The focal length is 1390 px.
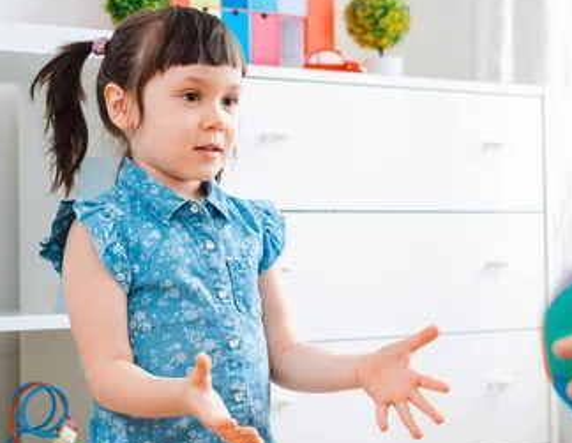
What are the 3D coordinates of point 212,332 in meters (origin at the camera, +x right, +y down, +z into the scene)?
(-0.09, 0.13, 1.66)

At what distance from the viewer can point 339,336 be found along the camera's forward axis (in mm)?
2429

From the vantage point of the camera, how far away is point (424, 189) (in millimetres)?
2566

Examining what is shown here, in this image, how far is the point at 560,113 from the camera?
2.82 meters

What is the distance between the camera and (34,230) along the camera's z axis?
8.22 feet

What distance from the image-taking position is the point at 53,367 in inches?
97.8

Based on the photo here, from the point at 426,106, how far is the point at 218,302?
1.01 m

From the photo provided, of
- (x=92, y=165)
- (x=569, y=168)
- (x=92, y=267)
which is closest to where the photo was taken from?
(x=92, y=267)

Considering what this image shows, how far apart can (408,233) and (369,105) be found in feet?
0.81

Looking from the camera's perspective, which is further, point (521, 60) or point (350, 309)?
point (521, 60)

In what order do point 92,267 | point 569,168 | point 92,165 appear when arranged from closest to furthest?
point 92,267 → point 92,165 → point 569,168

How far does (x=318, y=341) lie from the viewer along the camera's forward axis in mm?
2403

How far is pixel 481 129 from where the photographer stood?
2.66m

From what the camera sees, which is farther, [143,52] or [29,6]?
[29,6]

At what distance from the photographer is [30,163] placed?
249 centimetres

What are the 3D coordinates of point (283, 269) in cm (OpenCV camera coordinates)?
(0, 8, 235)

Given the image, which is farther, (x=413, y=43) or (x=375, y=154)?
(x=413, y=43)

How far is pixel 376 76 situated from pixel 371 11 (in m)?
0.27

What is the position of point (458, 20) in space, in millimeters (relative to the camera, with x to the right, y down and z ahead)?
(394, -461, 3160)

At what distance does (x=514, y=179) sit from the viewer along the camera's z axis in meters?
2.70

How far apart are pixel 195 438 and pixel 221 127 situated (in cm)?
37

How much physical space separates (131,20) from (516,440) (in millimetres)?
1305

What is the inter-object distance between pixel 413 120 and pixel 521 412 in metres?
0.61
